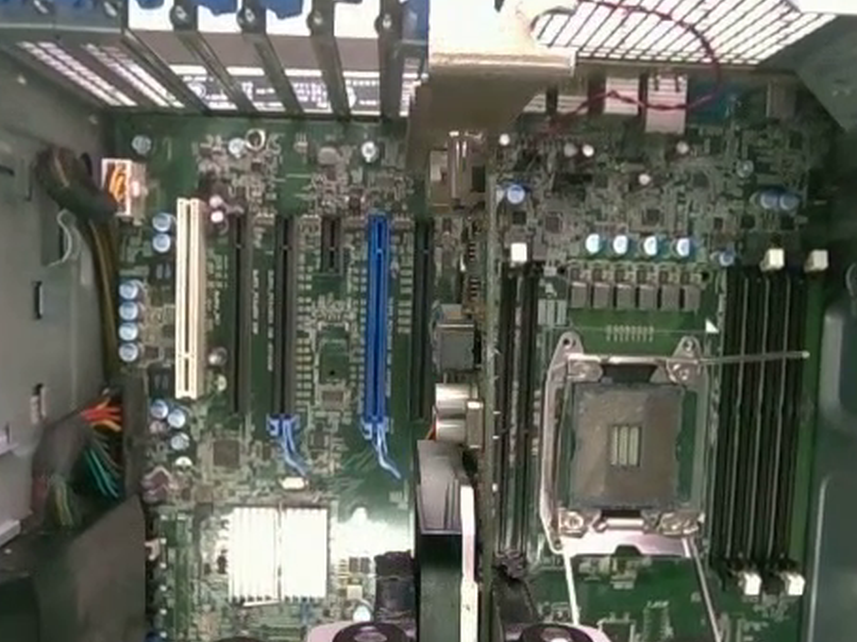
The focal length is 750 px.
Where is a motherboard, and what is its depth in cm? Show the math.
Pixel: (588, 318)
Opposite edges: (126, 366), (815, 377)
Apparent size = √((815 - 126)² + (377 - 366)²) = 689 px
Real size ≈ 31.5 cm
Depth = focal length · real size / apparent size = 750 · 31.5 / 689 = 34.3 cm
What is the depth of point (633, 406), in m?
0.341
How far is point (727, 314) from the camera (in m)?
0.338
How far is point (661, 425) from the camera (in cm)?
34.2
